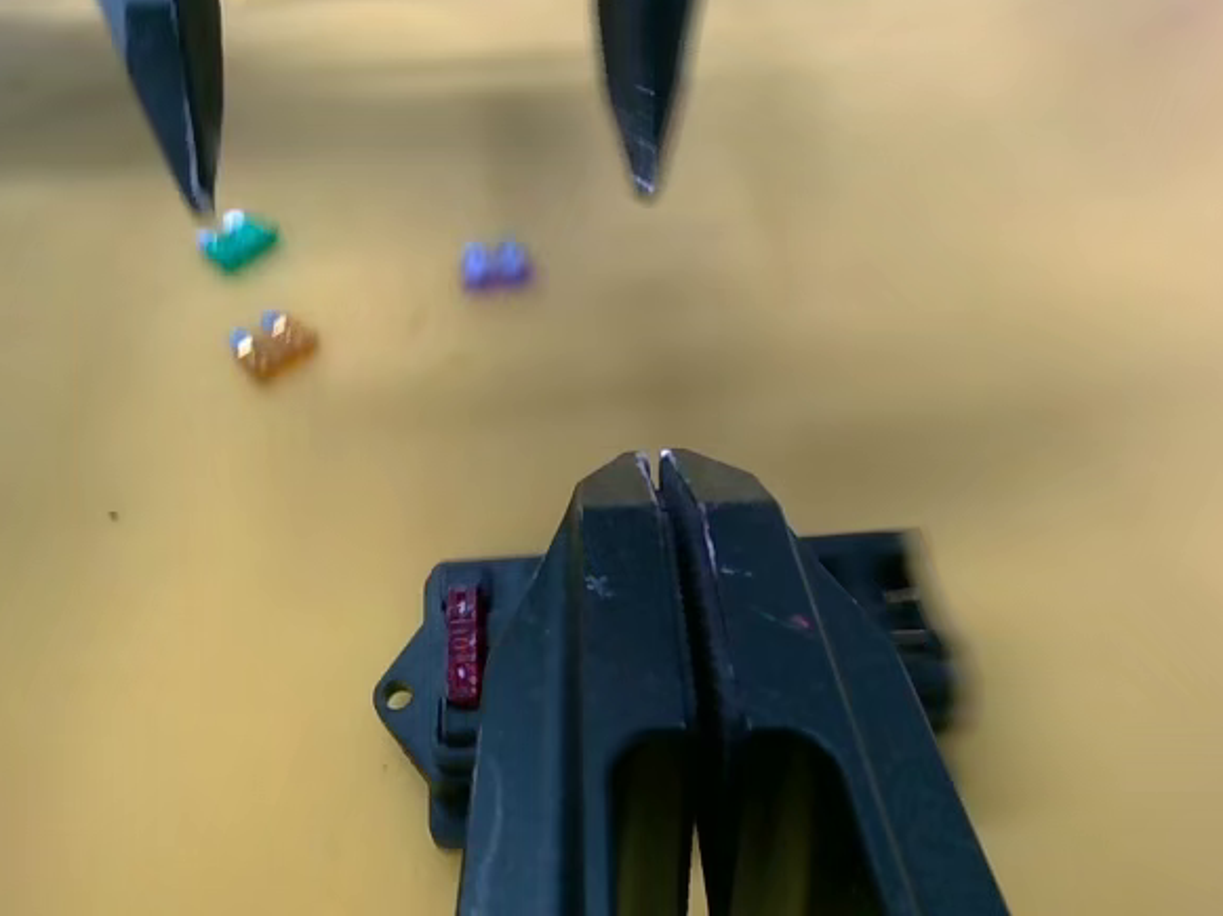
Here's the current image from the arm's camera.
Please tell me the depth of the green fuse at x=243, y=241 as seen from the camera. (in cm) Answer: About 22.0 centimetres.
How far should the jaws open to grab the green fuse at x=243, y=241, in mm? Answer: 17 millimetres or so.
